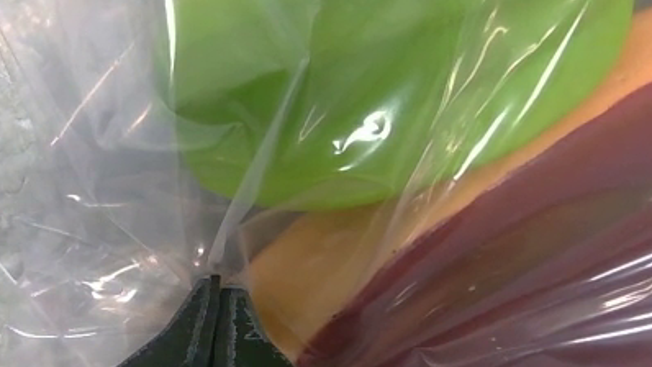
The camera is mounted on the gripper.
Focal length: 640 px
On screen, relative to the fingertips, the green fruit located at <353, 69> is higher.
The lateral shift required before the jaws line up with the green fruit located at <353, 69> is 3 cm right.
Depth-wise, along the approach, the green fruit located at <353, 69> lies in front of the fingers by 4 cm.
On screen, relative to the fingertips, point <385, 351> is lower.
